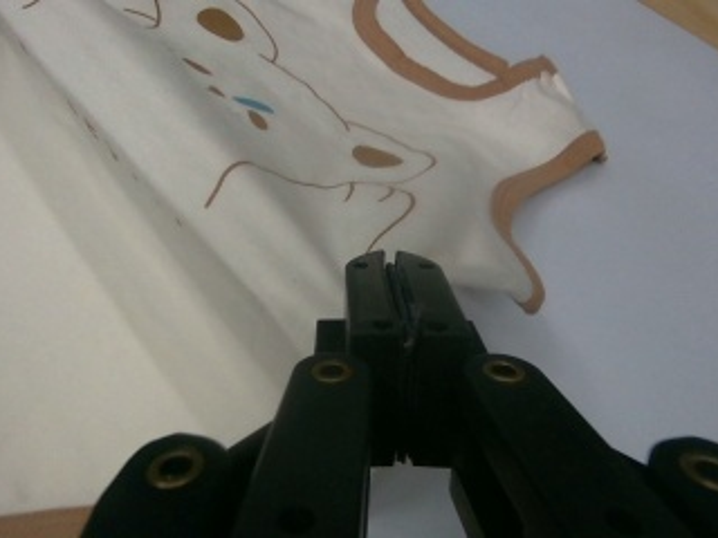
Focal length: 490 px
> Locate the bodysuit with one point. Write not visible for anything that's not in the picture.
236,144
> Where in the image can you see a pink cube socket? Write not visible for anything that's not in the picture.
not visible
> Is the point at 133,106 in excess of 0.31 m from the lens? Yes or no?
No.
